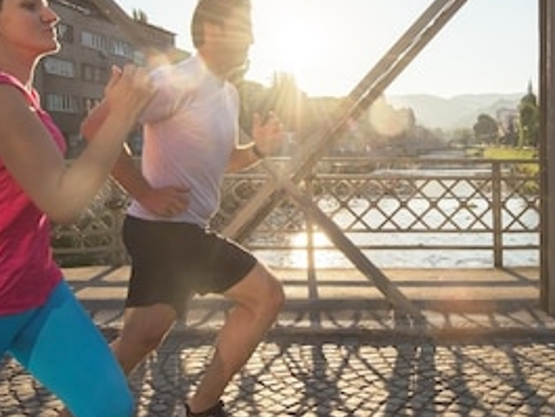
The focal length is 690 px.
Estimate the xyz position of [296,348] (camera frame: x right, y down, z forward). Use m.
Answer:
(0.15, 0.98, 4.90)

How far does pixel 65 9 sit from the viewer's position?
5044 centimetres

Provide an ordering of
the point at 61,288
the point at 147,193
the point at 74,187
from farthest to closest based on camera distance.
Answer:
the point at 147,193 → the point at 61,288 → the point at 74,187

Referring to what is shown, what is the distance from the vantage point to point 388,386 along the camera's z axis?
400 cm

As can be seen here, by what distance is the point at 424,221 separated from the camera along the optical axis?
26.0ft

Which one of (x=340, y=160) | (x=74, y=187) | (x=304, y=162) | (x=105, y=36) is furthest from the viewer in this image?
(x=105, y=36)

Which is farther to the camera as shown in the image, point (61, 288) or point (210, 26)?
point (210, 26)

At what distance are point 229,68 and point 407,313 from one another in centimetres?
295

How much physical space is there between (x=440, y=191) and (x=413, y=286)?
2.15 metres

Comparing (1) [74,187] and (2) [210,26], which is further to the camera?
(2) [210,26]

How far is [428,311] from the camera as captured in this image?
5534 millimetres

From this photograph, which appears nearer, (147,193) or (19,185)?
(19,185)

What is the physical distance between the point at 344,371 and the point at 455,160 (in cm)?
468

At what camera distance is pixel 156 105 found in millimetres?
2835

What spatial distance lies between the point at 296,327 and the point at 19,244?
3517 millimetres

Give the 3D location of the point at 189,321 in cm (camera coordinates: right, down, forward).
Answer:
(-65, 87, 551)

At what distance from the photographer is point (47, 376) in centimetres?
201

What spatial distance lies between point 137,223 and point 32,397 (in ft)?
5.67

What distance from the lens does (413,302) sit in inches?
228

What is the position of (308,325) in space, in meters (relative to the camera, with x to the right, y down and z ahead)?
(0.26, 0.89, 5.33)

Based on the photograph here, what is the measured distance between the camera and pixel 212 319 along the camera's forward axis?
5560mm

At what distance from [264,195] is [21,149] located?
10.4 feet

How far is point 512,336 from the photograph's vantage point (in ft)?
16.0
